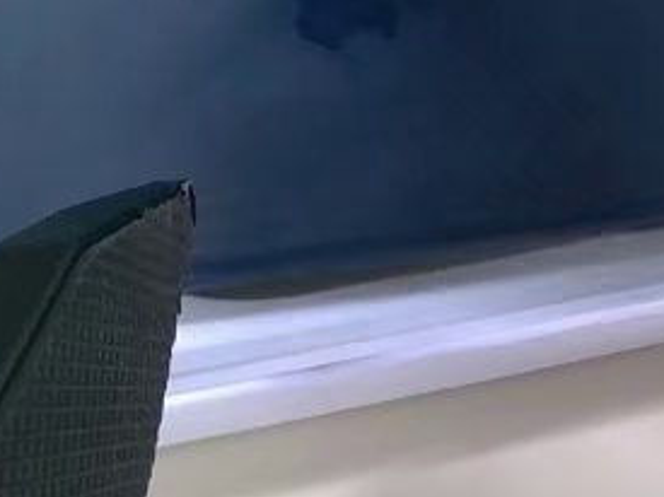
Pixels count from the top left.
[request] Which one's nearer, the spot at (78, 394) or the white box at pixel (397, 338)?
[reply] spot at (78, 394)
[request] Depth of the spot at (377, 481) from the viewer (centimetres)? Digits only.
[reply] 14
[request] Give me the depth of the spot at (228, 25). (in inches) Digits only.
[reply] 5
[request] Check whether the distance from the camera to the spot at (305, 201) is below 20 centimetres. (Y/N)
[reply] Y
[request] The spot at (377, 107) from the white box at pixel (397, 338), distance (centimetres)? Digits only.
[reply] 4
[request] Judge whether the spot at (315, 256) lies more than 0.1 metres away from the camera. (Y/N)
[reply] Y
